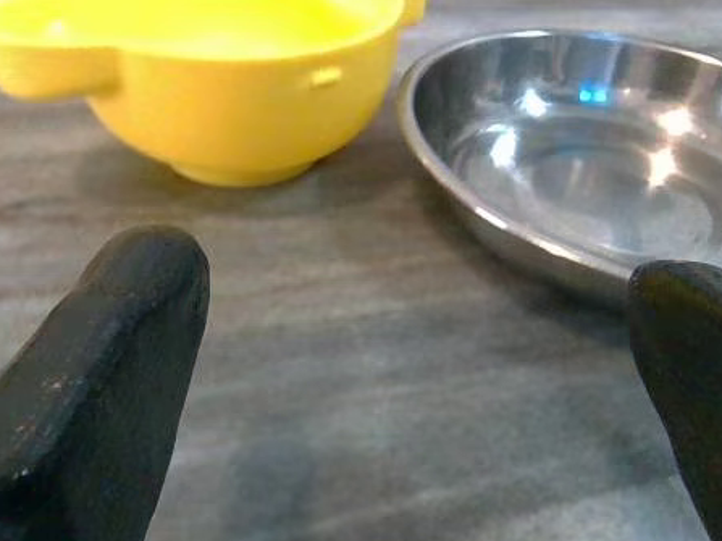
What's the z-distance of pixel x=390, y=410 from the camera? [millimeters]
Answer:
Its depth is about 144 millimeters.
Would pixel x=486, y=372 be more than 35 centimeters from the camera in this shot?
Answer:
nope
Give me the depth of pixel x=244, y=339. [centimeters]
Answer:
Depth: 15.6 centimeters.
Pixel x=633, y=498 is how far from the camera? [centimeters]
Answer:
About 13.1 centimeters from the camera.
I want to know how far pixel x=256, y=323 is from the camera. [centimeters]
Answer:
About 16.0 centimeters.
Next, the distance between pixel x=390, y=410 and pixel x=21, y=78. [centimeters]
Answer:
I'd say 11.9 centimeters.
